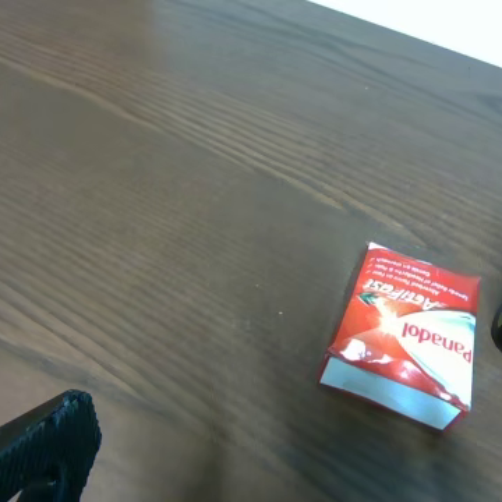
Prompt: Which way is the red packet from the fingertips, left or right, and how far?
Response: right by 5cm

Prompt: In gripper-forward terms, how far away is the red packet from the tips?
Response: 11cm

